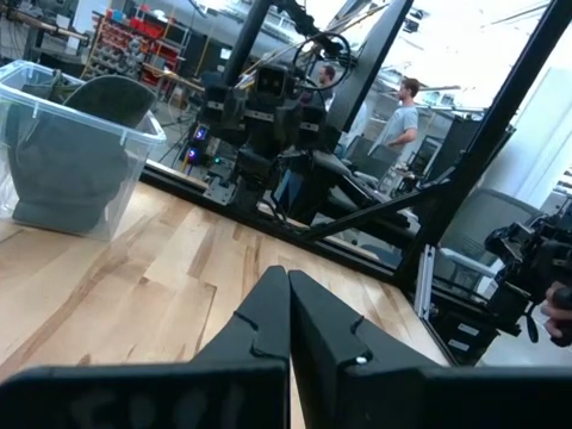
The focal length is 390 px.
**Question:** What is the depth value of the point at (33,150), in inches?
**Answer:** 15.0 inches.

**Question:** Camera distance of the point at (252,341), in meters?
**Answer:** 0.065 meters.

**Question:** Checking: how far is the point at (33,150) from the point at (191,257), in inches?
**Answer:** 9.4 inches.

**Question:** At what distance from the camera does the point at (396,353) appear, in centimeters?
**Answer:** 6.3 centimeters.

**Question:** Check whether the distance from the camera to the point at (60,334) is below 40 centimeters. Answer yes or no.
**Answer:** Yes.

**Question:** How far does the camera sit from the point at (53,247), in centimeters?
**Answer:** 40.6 centimeters.

